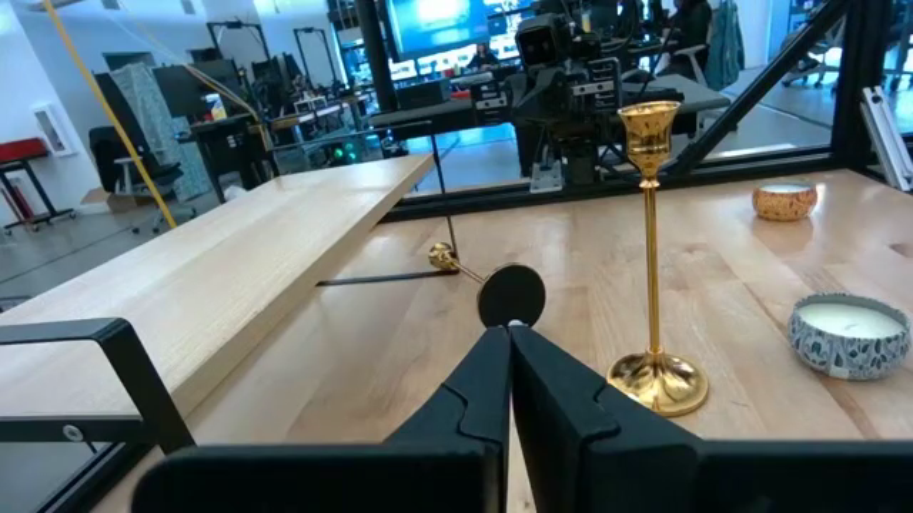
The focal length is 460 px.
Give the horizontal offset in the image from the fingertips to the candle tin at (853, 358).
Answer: 23.7 centimeters right
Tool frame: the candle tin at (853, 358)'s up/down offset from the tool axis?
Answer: 10.0 centimeters down
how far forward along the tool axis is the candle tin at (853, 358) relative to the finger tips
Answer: roughly 15.4 centimeters
